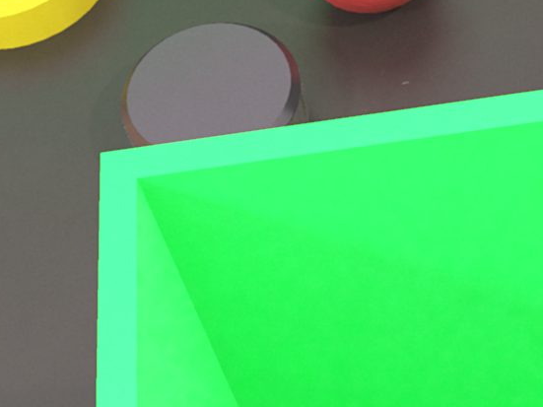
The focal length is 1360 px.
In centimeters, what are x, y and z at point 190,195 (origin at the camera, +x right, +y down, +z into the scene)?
(-2.3, -0.2, 38.2)

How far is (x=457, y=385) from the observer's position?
0.495m

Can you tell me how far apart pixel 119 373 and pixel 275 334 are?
0.119m

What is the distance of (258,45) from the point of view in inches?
25.05

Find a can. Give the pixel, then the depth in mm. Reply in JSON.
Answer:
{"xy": [212, 86], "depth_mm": 628}

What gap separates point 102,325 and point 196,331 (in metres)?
0.087

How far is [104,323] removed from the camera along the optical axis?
350 mm

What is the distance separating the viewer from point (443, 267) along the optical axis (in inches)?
16.65

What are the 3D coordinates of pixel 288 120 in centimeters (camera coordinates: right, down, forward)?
(0.8, -3.7, 61.4)

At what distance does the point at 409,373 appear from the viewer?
484 millimetres

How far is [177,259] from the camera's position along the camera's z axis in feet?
1.346

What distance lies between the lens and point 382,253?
1.358 feet

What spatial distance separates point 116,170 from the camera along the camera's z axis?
376 millimetres
